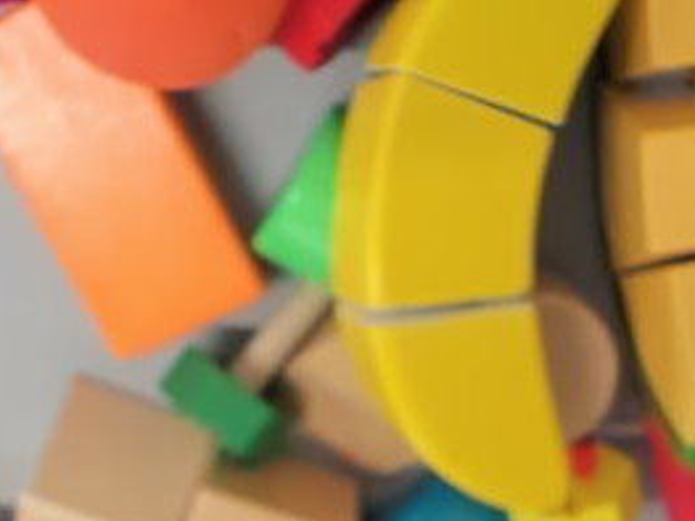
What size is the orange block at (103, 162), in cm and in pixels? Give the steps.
Physical size ≈ 9.0 cm
Edge pixels: (17, 9), (194, 325)
Apparent size = sqrt((194 - 17)^2 + (325 - 9)^2) = 362 px
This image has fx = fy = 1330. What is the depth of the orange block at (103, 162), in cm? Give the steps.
Distance from the camera = focal length * physical size / apparent size = 1330 * 9.0 / 362 = 33.1 cm
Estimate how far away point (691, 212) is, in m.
0.32
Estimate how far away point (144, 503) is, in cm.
37.5
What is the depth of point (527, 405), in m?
0.31
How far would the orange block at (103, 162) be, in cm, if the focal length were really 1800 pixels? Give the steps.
Distance from the camera = focal length * physical size / apparent size = 1800 * 9.0 / 362 = 44.8 cm
